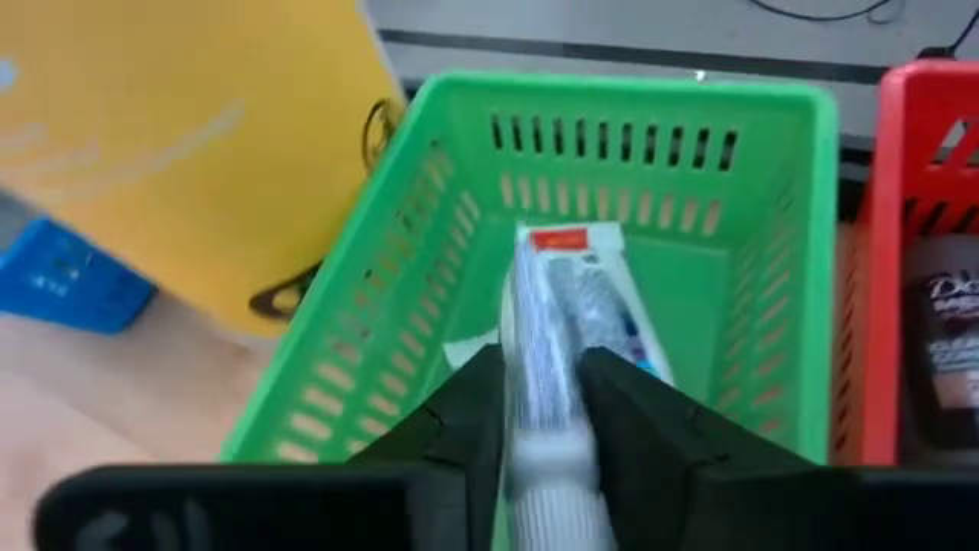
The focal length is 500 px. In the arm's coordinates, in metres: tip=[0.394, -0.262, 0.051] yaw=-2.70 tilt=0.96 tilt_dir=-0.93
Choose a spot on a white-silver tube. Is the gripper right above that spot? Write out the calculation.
White-silver tube: at (539, 346)
Where the gripper would land: (541, 366)
Error right in the picture ≈ 0.001 m
Error up in the picture ≈ 0.000 m
Picture right, in the arm's axes = (cos(yaw), sin(yaw)) = (cos(-2.70), sin(-2.70)) = (-0.904, -0.427)
Picture up, in the arm's axes = (-sin(yaw), cos(yaw)) = (0.427, -0.904)
Move = error right * picture right + error up * picture up = 0.001 * (-0.904, -0.427) + 0.000 * (0.427, -0.904) = (-0.001, 0.000) m
Target = tip + move = (0.394, -0.262) + (-0.001, 0.000) = (0.393, -0.262) m
Distance to move = sqrt((-0.001)^2 + 0.000^2) = 0.001 m
Lined up (within 0.02 m)? 0.001 < 0.02, so yes
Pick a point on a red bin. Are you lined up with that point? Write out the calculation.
Red bin: at (918, 260)
Where the gripper would land: (541, 366)
Error right in the picture ≈ 0.099 m
Error up in the picture ≈ 0.035 m
Picture right, in the arm's axes = (cos(yaw), sin(yaw)) = (cos(-2.70), sin(-2.70)) = (-0.904, -0.427)
Picture up, in the arm's axes = (-sin(yaw), cos(yaw)) = (0.427, -0.904)
Move = error right * picture right + error up * picture up = 0.099 * (-0.904, -0.427) + 0.035 * (0.427, -0.904) = (-0.075, -0.074) m
Target = tip + move = (0.394, -0.262) + (-0.075, -0.074) = (0.319, -0.336) m
Distance to move = sqrt((-0.075)^2 + (-0.074)^2) = 0.105 m
Lined up (within 0.02 m)? 0.105 >= 0.02, so no
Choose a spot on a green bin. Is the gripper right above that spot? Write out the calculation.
Green bin: at (765, 276)
Where the gripper would land: (541, 366)
Error right in the picture ≈ 0.057 m
Error up in the picture ≈ 0.029 m
Picture right, in the arm's axes = (cos(yaw), sin(yaw)) = (cos(-2.70), sin(-2.70)) = (-0.904, -0.427)
Picture up, in the arm's axes = (-sin(yaw), cos(yaw)) = (0.427, -0.904)
Move = error right * picture right + error up * picture up = 0.057 * (-0.904, -0.427) + 0.029 * (0.427, -0.904) = (-0.039, -0.051) m
Target = tip + move = (0.394, -0.262) + (-0.039, -0.051) = (0.355, -0.313) m
Distance to move = sqrt((-0.039)^2 + (-0.051)^2) = 0.064 m
Lined up (within 0.02 m)? 0.064 >= 0.02, so no
